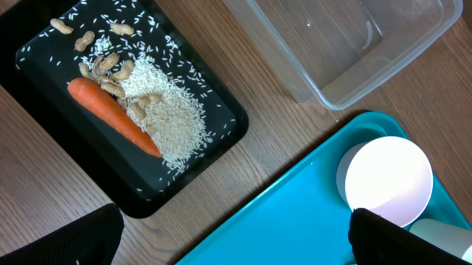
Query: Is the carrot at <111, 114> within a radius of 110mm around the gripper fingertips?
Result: no
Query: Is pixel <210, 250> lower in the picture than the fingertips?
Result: yes
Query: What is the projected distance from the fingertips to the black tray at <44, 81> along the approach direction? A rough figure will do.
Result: about 223mm
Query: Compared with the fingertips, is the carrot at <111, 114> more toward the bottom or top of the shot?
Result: top
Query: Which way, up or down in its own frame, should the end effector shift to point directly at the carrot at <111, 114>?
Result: down
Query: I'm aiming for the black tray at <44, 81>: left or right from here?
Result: left
